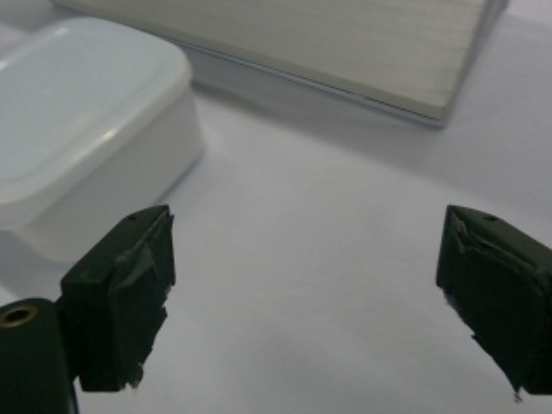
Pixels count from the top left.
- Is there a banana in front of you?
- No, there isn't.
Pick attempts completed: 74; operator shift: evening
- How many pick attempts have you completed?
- 74 pick attempts
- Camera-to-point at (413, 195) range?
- 21.1 centimetres
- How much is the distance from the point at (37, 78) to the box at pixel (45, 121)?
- 3.9 centimetres
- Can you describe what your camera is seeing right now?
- I see a pale surface with a white, round-cornered lidded container on the left and a flat-sided greyish object along the top. Two dark, worn gripper fingers reach in from the left and right edges, with nothing between them.
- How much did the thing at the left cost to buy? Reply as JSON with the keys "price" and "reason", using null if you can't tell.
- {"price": null, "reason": "The photo doesn't show what it cost."}
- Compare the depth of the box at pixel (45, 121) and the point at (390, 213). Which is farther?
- The point at (390, 213)
